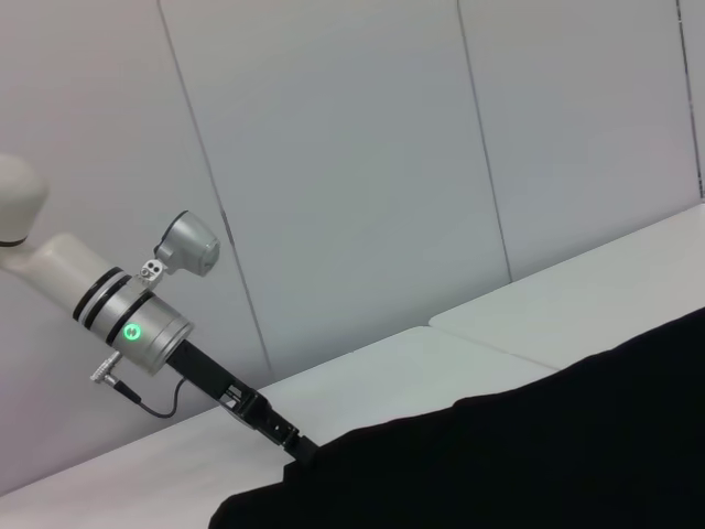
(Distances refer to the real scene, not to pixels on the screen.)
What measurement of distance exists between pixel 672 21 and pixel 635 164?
0.227 meters

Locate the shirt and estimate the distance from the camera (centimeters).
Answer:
[529,464], 53.2 centimeters

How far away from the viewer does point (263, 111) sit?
864mm

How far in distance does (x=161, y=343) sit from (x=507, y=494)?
290 millimetres

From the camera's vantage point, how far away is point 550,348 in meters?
0.741

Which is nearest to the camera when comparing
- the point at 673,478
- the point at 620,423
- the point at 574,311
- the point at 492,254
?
the point at 673,478

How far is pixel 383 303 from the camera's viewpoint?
971 mm

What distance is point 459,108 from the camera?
0.962 m

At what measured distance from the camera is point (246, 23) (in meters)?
0.838

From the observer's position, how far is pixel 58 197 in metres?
0.789

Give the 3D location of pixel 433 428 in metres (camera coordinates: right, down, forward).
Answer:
(0.069, 0.151, 0.623)

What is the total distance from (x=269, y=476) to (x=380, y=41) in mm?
581

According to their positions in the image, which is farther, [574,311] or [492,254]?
[492,254]

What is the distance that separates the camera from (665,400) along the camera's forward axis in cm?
57.0

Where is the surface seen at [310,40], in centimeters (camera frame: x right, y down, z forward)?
(-6.3, -29.3, 86.9)

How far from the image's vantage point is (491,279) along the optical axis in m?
1.031

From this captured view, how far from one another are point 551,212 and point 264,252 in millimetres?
459

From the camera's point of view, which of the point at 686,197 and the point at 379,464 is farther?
the point at 686,197
